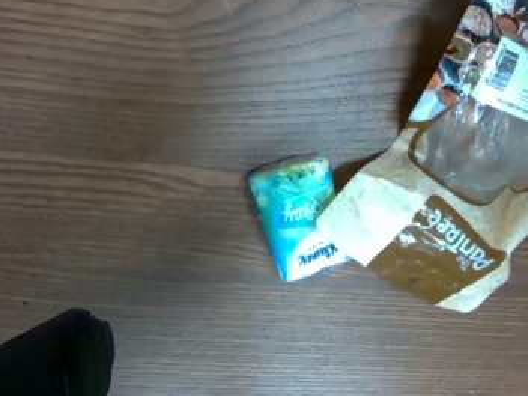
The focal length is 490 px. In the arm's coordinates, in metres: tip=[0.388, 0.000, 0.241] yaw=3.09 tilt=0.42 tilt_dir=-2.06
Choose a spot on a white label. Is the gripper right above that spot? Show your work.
White label: pixel (510, 89)
Going straight down, the gripper lands at: (271, 195)
Offset right in the image ≈ 0.141 m
Offset up in the image ≈ 0.067 m
Image right, in the arm's axes = (cos(yaw), sin(yaw)) = (cos(3.09), sin(3.09)) = (-0.999, 0.052)
Image up, in the arm's axes = (-sin(yaw), cos(yaw)) = (-0.052, -0.999)
Move = offset right * image right + offset up * image up = 0.141 * (-0.999, 0.052) + 0.067 * (-0.052, -0.999) = (-0.144, -0.060) m
Target = tip + move = (0.388, 0.000) + (-0.144, -0.060) = (0.244, -0.060) m
Length of the move = sqrt((-0.144)^2 + (-0.060)^2) = 0.156 m
Lined up (within 0.02 m)? 0.156 >= 0.02, so no
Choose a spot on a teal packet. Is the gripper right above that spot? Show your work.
Teal packet: pixel (294, 188)
Going straight down, the gripper lands at: (271, 195)
Offset right in the image ≈ 0.014 m
Offset up in the image ≈ 0.004 m
Image right, in the arm's axes = (cos(yaw), sin(yaw)) = (cos(3.09), sin(3.09)) = (-0.999, 0.052)
Image up, in the arm's axes = (-sin(yaw), cos(yaw)) = (-0.052, -0.999)
Move = offset right * image right + offset up * image up = 0.014 * (-0.999, 0.052) + 0.004 * (-0.052, -0.999) = (-0.014, -0.003) m
Target = tip + move = (0.388, 0.000) + (-0.014, -0.003) = (0.374, -0.003) m
Length of the move = sqrt((-0.014)^2 + (-0.003)^2) = 0.014 m
Lined up (within 0.02 m)? 0.014 < 0.02, so yes
